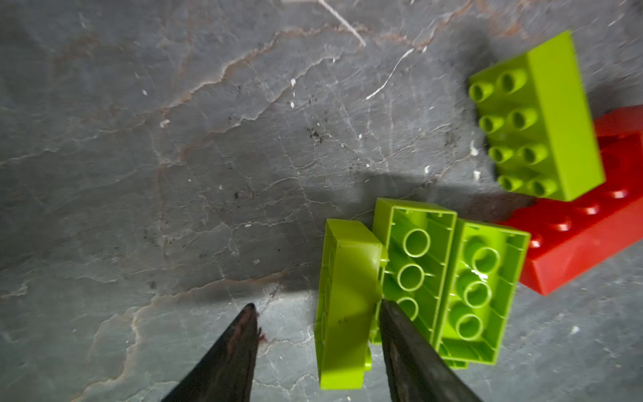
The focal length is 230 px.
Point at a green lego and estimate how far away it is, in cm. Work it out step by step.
Location: (527, 94)
Edge pixels: (517, 56), (564, 200)
Size in the image = √((564 - 517)² + (200 - 56)²) = 151 px
Actual size ≈ 6.3 cm
Distance = focal length × actual size / size in the image = 230 × 6.3 / 151 = 9.6 cm
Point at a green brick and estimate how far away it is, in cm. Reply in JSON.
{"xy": [349, 299], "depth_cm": 9.4}
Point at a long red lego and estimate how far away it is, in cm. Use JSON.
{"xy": [581, 230], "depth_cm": 10.4}
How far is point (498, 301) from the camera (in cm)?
11.3
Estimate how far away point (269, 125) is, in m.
0.110
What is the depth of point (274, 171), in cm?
11.3
